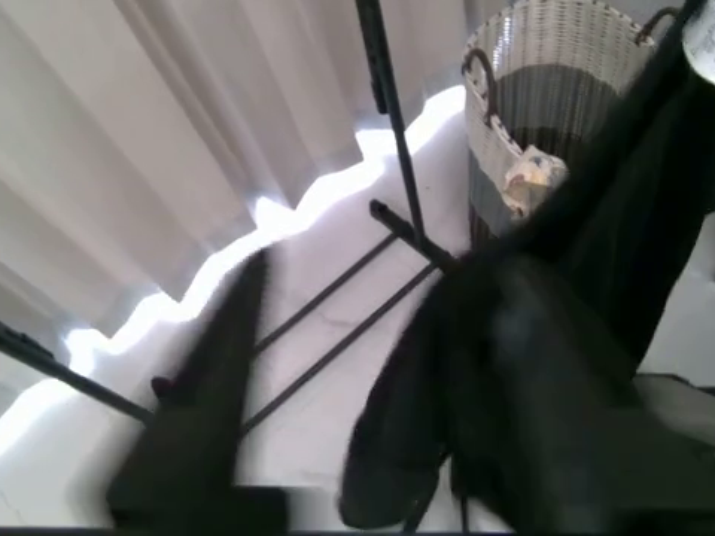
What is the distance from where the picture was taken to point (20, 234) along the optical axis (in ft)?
3.280

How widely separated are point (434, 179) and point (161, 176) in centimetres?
70.9

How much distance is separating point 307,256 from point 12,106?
709mm

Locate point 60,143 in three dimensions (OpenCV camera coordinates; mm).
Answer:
(-587, -246, 937)

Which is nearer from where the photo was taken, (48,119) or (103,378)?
(48,119)

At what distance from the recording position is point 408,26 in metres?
1.362

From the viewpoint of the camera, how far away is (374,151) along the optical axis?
4.759ft

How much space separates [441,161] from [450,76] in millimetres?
345

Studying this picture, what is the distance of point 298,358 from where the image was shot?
1.139 m

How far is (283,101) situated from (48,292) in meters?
0.726

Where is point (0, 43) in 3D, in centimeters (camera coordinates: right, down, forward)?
(-59.6, -37.5, 78.7)

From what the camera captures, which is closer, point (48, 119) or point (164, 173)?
point (48, 119)

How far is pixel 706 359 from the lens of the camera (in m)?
0.955

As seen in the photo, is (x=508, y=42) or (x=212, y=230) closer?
(x=508, y=42)

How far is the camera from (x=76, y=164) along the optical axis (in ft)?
3.219

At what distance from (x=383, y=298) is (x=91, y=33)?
80.5cm

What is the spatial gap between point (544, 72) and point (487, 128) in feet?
1.292

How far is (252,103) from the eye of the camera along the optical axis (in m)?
1.135

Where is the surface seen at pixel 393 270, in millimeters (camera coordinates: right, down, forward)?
(90, 5, 1221)

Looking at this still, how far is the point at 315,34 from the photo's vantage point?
1.124 m

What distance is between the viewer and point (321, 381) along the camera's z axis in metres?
1.096
